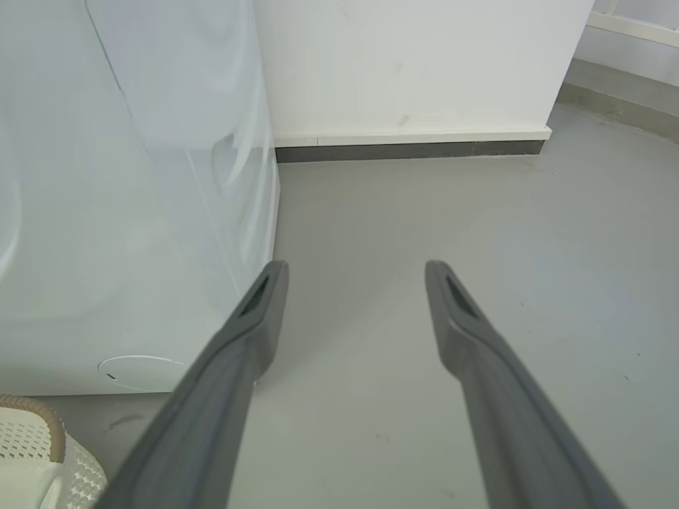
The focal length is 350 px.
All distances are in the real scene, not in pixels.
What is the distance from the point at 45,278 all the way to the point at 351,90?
67.6 centimetres

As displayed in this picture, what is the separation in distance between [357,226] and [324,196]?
0.423ft

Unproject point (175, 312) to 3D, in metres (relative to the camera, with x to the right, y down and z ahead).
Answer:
(-0.155, 0.054, 0.335)

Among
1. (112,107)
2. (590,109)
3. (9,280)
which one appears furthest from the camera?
(590,109)

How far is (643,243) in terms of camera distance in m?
0.671

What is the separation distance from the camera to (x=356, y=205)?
2.551 ft

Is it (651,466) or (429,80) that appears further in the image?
(429,80)

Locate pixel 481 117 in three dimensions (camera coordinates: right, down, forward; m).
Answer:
(0.339, -0.329, 0.816)

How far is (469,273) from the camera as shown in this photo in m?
0.635

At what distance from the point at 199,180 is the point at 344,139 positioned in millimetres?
604

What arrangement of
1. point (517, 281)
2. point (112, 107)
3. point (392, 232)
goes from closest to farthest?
point (112, 107), point (517, 281), point (392, 232)

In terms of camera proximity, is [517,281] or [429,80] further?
[429,80]

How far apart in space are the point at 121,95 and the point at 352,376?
44.0cm

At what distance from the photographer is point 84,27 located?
6.38 inches

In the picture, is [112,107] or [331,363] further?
[331,363]

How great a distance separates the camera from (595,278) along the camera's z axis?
614 millimetres

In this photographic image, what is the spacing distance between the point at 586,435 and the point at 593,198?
0.560 m

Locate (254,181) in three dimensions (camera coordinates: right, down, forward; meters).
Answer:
(-0.128, -0.111, 0.528)

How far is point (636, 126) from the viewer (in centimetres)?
99.3

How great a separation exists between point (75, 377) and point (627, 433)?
2.318ft

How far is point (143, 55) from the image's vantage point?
0.683 feet

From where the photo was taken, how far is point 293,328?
0.570 m

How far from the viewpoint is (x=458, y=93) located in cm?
77.5
